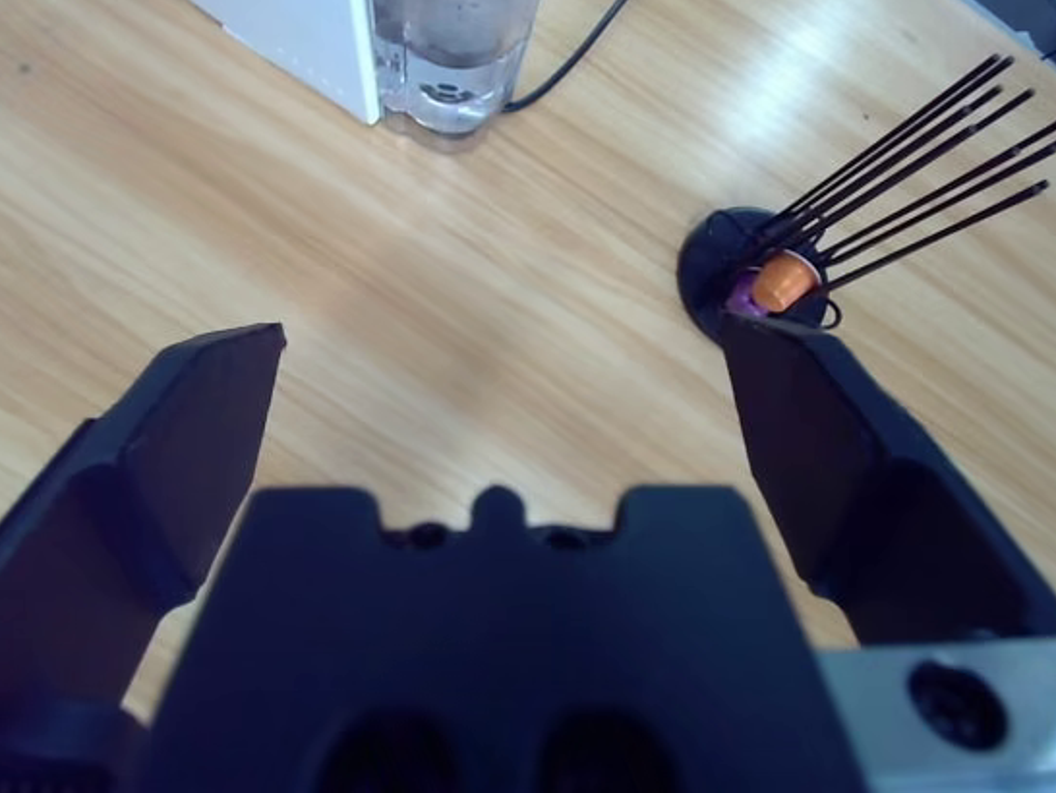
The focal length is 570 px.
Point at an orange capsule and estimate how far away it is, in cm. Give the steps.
Position in the image: (788, 275)
Edge pixels: (767, 261), (798, 301)
Apparent span = sqrt((798 - 767)^2 + (301 - 261)^2) = 51 px
Real span: about 2.9 cm
Depth = focal length * real span / apparent span = 570 * 2.9 / 51 = 32.4 cm
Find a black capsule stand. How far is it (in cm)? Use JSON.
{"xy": [710, 256], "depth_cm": 40.6}
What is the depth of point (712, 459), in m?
0.385
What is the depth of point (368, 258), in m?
0.379
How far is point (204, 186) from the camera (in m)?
0.373
